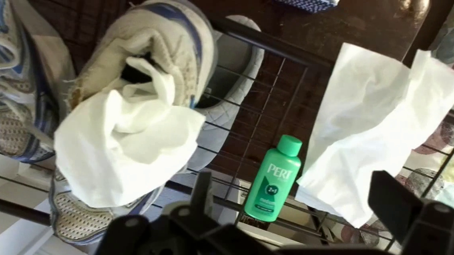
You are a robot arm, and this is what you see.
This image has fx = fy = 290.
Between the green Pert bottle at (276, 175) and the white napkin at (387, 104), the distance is 127 mm.
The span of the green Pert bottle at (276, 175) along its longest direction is 99 mm.
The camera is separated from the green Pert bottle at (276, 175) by 309 mm.
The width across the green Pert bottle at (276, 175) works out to 39 mm.
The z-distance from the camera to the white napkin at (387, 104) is 281 mm.
